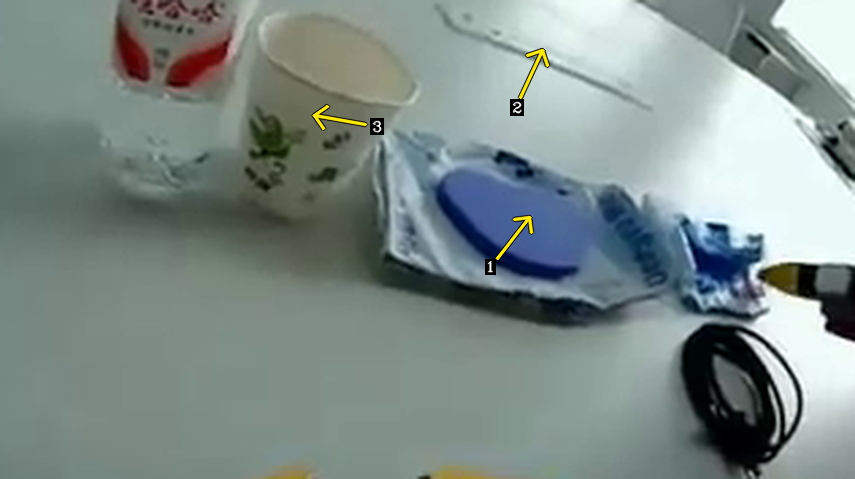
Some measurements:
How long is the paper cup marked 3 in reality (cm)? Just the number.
9.4
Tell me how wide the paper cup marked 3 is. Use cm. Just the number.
5.9
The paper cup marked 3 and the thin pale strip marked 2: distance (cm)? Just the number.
45.6
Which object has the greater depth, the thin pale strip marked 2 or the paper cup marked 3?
thin pale strip
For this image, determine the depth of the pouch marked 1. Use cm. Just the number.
33.1
